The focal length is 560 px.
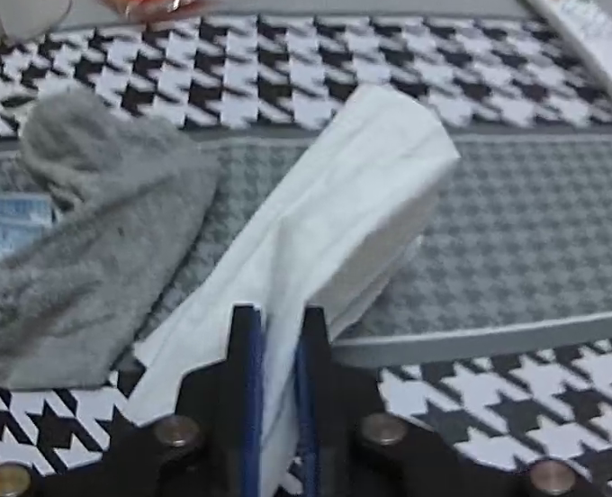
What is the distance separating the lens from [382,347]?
18.1 centimetres

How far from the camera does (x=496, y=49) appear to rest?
0.31 m

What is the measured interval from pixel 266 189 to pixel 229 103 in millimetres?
66

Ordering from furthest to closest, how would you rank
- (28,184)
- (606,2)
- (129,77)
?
(606,2) → (129,77) → (28,184)

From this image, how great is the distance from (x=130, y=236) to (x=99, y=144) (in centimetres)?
5.0

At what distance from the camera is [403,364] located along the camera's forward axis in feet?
0.58

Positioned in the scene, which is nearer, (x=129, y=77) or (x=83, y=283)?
(x=83, y=283)

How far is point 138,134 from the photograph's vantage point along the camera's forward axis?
8.94 inches

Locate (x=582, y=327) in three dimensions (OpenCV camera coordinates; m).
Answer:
(0.102, 0.031, 0.184)

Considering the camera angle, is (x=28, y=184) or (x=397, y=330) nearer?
(x=397, y=330)

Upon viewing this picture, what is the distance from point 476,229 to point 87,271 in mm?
149

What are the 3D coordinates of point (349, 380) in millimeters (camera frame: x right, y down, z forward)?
(8, 24, 97)

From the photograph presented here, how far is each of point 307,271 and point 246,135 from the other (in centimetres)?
13.9

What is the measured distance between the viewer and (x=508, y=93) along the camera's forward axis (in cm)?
27.9

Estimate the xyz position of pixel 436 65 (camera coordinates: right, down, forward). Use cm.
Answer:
(7.6, -10.3, 29.6)

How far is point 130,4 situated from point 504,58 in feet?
0.79

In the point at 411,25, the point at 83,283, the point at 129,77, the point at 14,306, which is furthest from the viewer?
the point at 411,25

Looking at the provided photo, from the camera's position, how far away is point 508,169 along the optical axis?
0.24 metres

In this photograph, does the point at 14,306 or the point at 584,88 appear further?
the point at 584,88

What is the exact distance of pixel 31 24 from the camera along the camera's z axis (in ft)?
1.01

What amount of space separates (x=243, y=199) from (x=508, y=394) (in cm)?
12.7

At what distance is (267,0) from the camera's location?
13.66 inches

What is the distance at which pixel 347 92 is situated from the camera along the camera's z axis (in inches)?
10.82
